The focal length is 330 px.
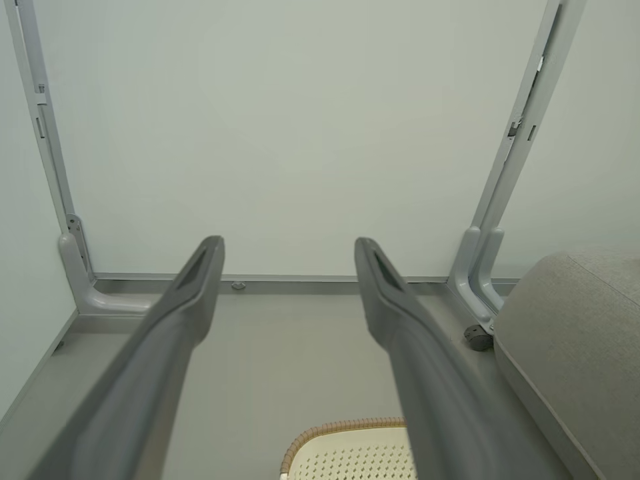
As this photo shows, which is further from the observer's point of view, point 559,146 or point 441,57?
point 559,146

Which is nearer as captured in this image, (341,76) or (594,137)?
(341,76)

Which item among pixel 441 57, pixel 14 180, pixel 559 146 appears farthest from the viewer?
pixel 559 146

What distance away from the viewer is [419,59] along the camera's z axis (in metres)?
0.640

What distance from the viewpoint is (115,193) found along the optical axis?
634 millimetres

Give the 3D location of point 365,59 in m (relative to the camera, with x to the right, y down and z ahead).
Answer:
(0.085, -0.342, 0.619)

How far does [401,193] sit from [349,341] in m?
0.361

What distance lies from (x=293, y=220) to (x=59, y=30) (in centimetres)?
56.3

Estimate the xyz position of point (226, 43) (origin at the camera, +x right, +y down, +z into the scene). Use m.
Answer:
(-0.165, -0.352, 0.551)

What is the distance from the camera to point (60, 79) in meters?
0.513

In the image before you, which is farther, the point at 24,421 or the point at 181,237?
the point at 181,237

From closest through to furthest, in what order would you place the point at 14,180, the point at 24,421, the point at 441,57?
the point at 14,180, the point at 24,421, the point at 441,57

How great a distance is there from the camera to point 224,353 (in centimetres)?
68.2

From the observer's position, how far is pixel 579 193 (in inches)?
34.10

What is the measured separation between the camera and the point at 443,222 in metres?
0.839

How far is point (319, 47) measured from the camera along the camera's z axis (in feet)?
1.935

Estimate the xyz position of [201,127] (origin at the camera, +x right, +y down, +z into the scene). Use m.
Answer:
(-0.232, -0.221, 0.611)

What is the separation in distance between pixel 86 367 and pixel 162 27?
0.657 metres

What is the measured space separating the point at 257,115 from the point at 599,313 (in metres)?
0.643

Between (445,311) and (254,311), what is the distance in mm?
504

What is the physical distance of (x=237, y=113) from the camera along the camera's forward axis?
61.3 cm

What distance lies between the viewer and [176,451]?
49.5 cm

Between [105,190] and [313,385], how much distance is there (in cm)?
58.6
